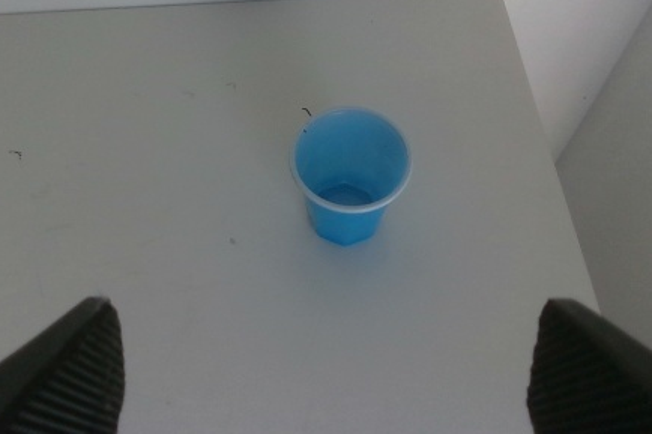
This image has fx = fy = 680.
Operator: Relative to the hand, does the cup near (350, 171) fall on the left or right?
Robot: right
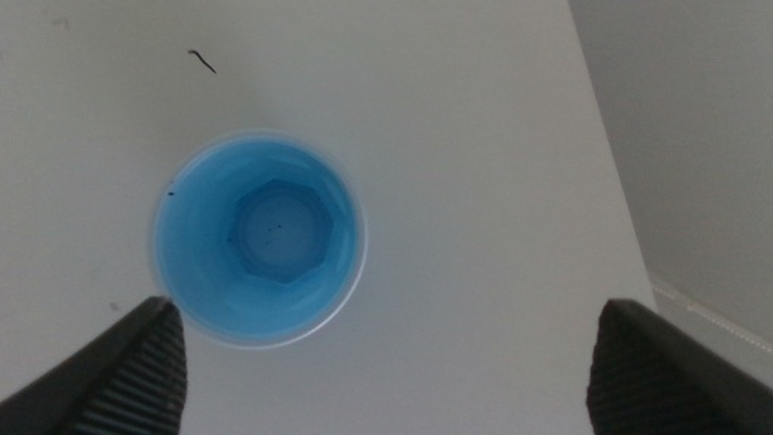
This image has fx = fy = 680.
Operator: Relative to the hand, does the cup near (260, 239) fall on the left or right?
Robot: left
